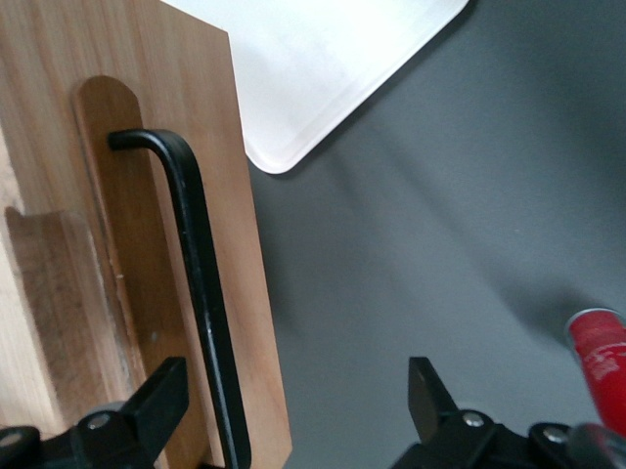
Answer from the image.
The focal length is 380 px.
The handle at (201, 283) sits 14.1 cm from the camera.
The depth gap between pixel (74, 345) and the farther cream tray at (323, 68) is 22.8 cm.
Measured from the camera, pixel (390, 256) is 39.0 cm away.
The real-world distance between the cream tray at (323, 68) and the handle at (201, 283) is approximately 29.1 cm.
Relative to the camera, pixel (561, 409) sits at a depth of 36.7 cm.
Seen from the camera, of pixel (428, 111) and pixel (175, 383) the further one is pixel (428, 111).
